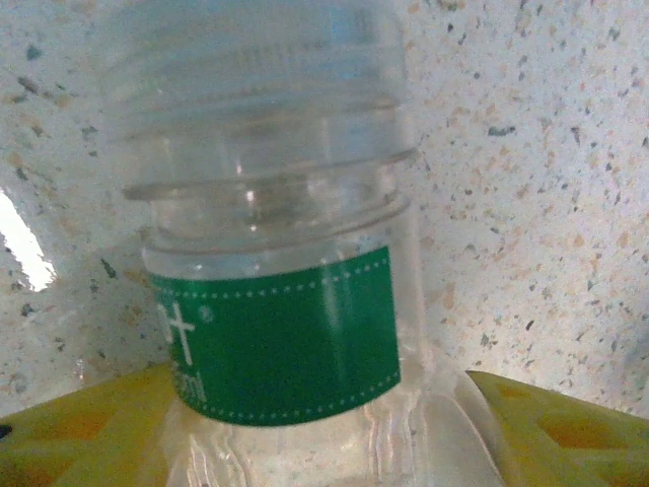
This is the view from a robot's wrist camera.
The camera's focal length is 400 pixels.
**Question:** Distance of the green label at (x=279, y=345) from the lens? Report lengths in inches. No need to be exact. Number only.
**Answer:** 2

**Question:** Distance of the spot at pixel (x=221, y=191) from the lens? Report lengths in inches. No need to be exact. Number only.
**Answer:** 3

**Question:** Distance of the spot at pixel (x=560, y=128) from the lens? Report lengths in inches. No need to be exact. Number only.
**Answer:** 4

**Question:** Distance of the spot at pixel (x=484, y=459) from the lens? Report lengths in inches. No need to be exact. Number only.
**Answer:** 3

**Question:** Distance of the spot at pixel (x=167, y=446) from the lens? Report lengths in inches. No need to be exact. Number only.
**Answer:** 3

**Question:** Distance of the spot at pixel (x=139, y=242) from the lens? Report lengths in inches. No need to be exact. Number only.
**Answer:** 3

